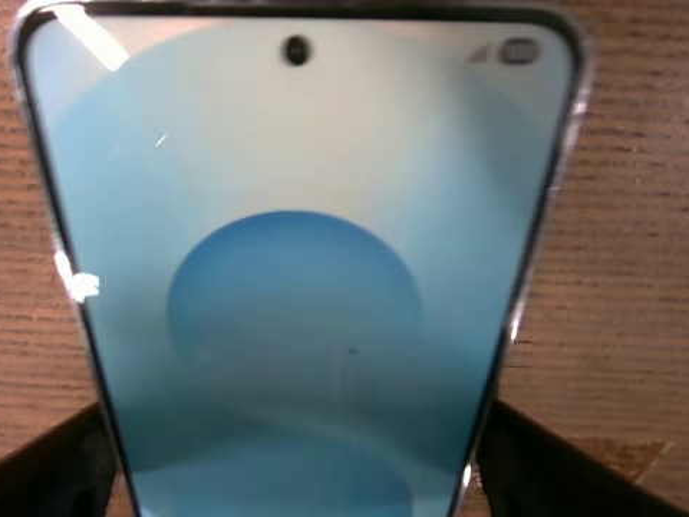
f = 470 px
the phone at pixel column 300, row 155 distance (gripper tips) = 0.058 metres
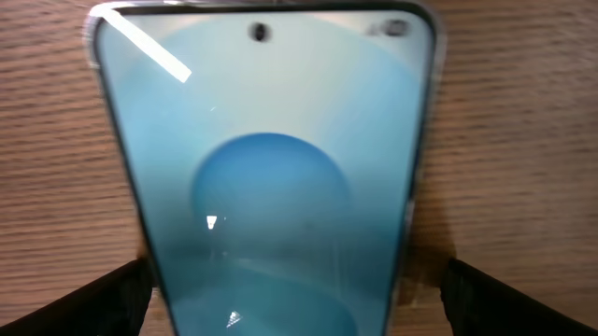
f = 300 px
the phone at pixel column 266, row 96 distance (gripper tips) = 0.057 metres
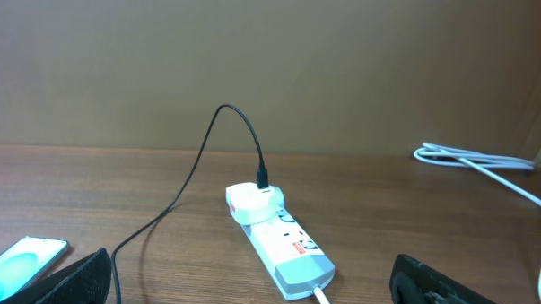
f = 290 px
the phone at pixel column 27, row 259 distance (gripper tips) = 0.366 metres
